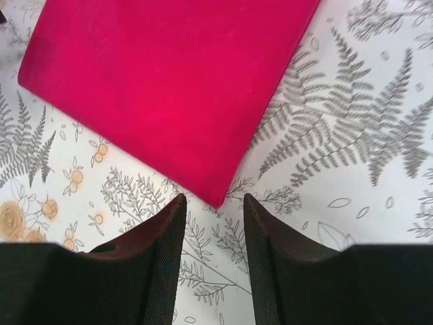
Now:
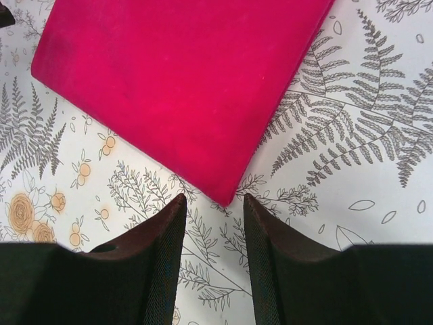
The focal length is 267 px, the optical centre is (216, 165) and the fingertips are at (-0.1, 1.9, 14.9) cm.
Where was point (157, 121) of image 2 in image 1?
[150, 129]
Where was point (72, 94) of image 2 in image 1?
[61, 102]
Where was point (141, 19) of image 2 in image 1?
[131, 33]
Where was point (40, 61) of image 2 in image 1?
[27, 69]
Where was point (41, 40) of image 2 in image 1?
[28, 48]
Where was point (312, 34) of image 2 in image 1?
[293, 49]
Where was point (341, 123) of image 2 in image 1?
[320, 130]
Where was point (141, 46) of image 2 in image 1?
[132, 58]
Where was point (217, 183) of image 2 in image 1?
[209, 187]
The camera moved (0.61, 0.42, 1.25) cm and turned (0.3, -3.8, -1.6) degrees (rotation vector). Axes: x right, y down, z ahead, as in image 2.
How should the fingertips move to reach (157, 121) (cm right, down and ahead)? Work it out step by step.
Match in image 1: (150, 129)
Lens distortion: small, but the shift is too small to rely on once the turn is undone
Depth ≈ 18.6 cm
Right of the camera = (x - centre x) · depth / focal length = (157 - 216) · 18.6 / 267 = -4.1 cm
Down from the camera = (y - centre y) · depth / focal length = (121 - 165) · 18.6 / 267 = -3.1 cm
Offset = (right, down, depth) - fingertips = (-4.1, -3.1, 18.6) - (-0.1, 1.9, 14.9) = (-4.0, -5.0, 3.7) cm
Would closing now pinch that exact spot? no
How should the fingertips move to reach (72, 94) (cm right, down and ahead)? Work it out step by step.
Match in image 1: (61, 102)
Lens distortion: small
Without the rotation = (61, 102) rotated by (-0.3, 3.8, 1.6) degrees = (86, 102)
Parallax in x = 86 - 72 = 14 px
Pixels from centre = 86 - 216 = -130 px
Depth = (focal length · move right - pixels from centre · move ahead) / parallax = (267 · 0.61 - (-130) · 1.25) / 14 = (162.87 - (-162.5)) / 14 = 325.37 / 14 = 23.2 cm
Right of the camera ≈ -12.7 cm
Down from the camera ≈ -6.2 cm
Offset = (right, down, depth) - fingertips = (-12.7, -6.2, 23.2) - (-0.1, 1.9, 14.9) = (-12.6, -8.1, 8.3) cm
Would closing now pinch that exact spot? no
